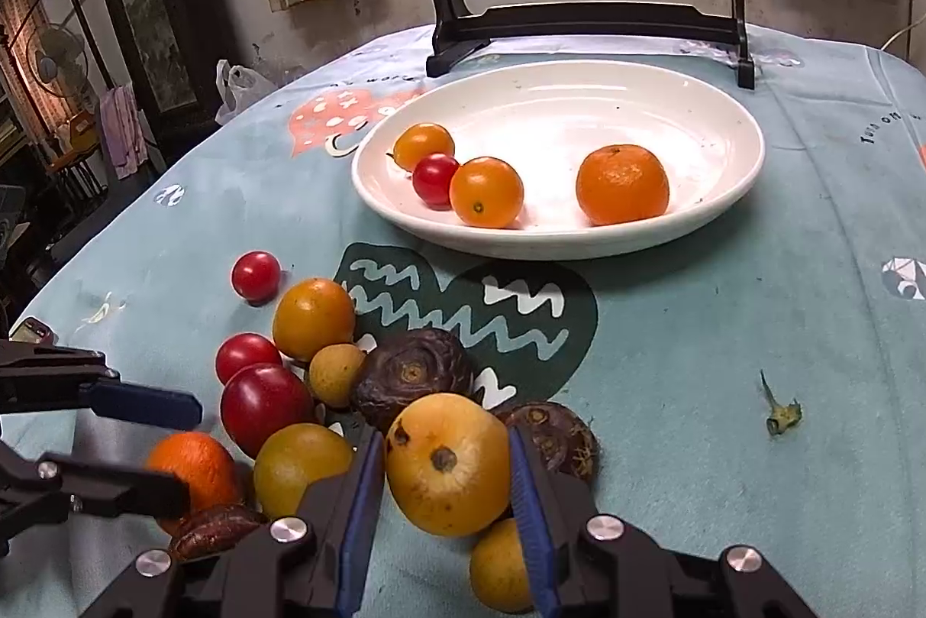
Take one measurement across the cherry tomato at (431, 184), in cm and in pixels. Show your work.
Actual size ≈ 3.1 cm
Endpoints: (426, 205), (439, 153)
Size in pixels = sqrt((439 - 426)^2 + (205 - 153)^2) = 54 px
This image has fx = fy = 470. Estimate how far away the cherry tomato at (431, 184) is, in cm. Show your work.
Depth = focal length * actual size / size in pixels = 470 * 3.1 / 54 = 27.0 cm
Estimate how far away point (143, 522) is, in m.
0.17
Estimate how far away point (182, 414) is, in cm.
18.5
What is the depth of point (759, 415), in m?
0.14
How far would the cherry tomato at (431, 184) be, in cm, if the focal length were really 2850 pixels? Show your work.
Depth = focal length * actual size / size in pixels = 2850 * 3.1 / 54 = 163.6 cm
